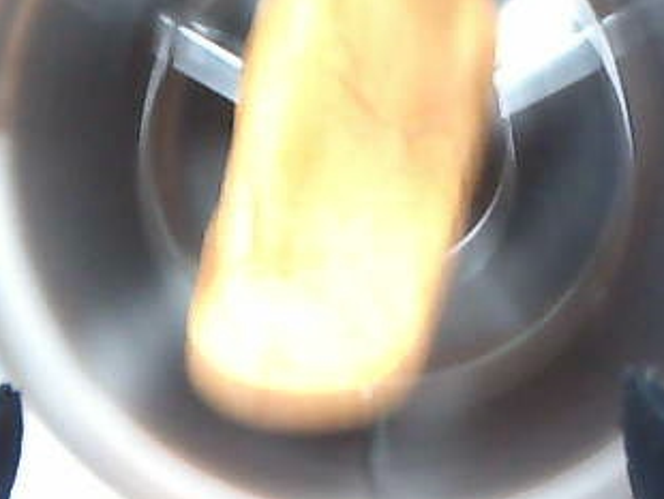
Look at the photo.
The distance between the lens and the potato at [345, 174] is 165 millimeters.
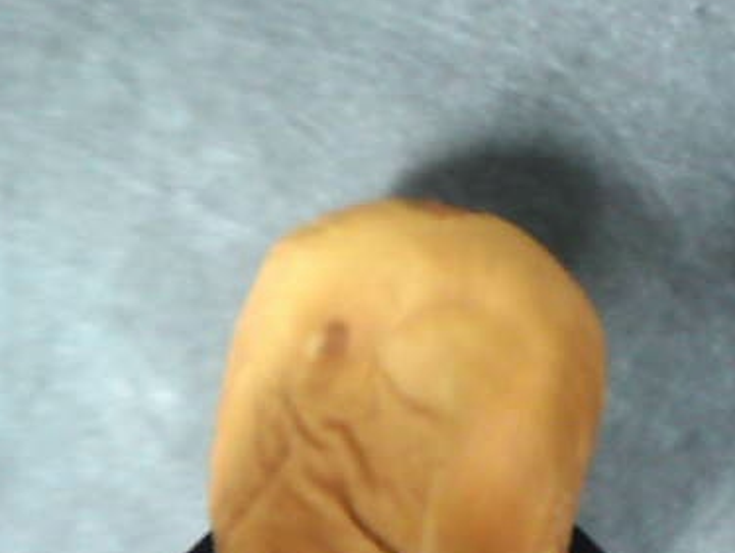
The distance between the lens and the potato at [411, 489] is 90 millimeters.
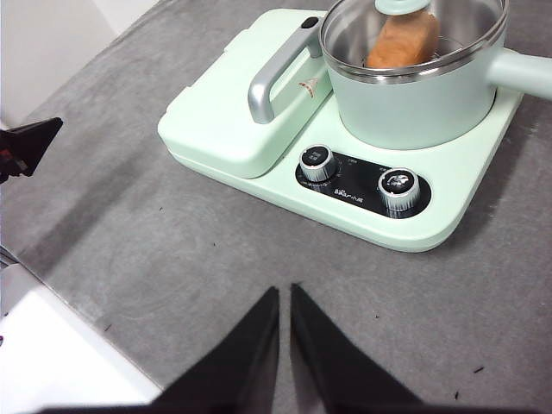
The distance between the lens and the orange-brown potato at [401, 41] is 342 millimeters.
